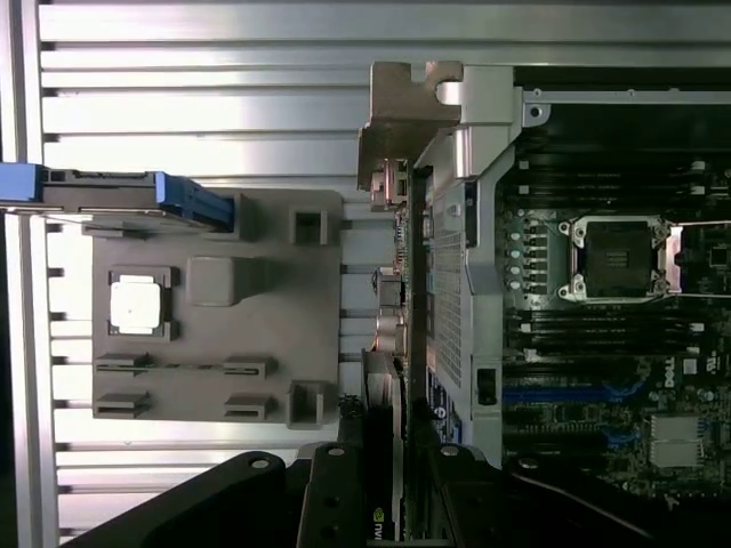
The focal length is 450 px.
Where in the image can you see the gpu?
[394, 297]

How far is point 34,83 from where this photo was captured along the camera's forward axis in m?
0.396

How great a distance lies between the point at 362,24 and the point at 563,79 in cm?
22.9

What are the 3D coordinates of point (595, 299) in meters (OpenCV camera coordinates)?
(0.200, 0.018, 0.386)

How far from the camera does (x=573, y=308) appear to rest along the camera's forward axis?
387mm

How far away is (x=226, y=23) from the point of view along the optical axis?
15.56 inches

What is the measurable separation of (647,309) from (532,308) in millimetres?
101

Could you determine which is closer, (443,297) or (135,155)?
(443,297)

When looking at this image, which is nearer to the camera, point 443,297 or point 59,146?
point 443,297

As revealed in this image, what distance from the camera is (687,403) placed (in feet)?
1.286

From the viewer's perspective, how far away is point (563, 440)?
0.392m

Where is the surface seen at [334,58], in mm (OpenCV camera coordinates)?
(-27, -196, 397)

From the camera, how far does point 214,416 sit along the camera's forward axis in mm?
398

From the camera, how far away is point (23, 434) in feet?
1.330

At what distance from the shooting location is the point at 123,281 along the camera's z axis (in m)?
0.380

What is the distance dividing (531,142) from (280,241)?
222 millimetres

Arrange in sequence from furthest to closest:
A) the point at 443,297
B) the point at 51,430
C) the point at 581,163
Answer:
the point at 51,430
the point at 581,163
the point at 443,297

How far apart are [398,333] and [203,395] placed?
30.4cm
